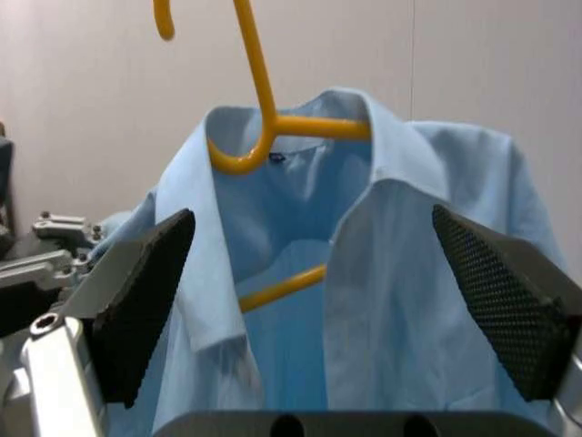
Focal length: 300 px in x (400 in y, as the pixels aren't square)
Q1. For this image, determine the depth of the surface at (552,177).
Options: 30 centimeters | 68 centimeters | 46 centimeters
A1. 46 centimeters

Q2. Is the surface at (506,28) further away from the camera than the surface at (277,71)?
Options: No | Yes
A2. No

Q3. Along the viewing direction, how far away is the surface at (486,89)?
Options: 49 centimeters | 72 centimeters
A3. 49 centimeters

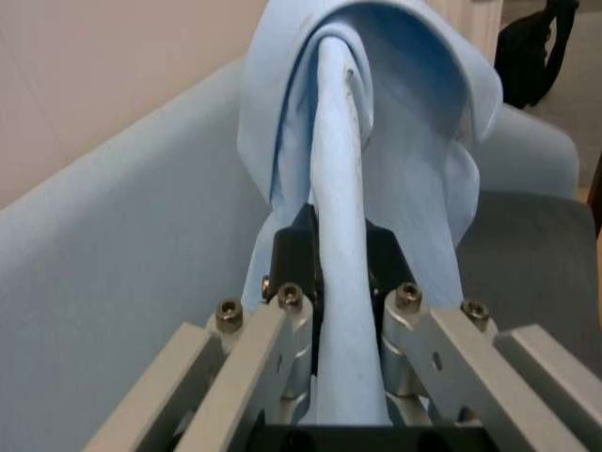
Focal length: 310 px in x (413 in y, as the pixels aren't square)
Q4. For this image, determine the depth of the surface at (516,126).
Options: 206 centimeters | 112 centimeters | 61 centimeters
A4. 61 centimeters

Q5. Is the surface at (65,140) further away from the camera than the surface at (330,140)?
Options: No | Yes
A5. Yes

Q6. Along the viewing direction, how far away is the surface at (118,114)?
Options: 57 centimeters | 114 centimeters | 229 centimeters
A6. 57 centimeters

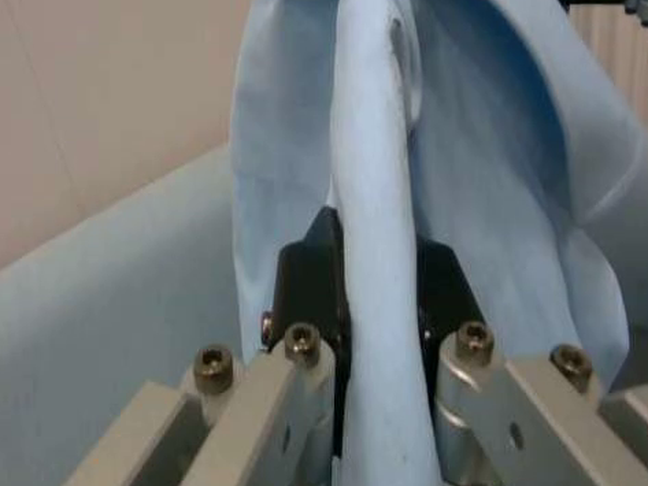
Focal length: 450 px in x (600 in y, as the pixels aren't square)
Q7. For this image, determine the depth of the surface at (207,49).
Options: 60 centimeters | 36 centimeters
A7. 60 centimeters

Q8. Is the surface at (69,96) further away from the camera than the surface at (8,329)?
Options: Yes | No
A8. Yes

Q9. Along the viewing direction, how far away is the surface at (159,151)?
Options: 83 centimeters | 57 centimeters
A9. 57 centimeters

